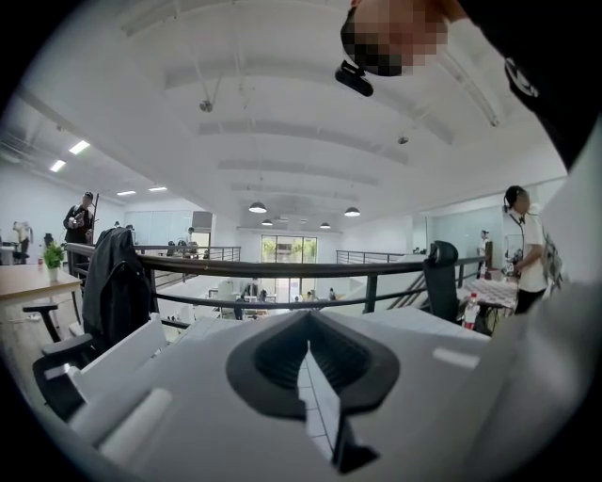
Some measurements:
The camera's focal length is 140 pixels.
camera range to the railing @ [283, 268] (metres) = 0.72
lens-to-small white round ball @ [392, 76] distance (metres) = not in view
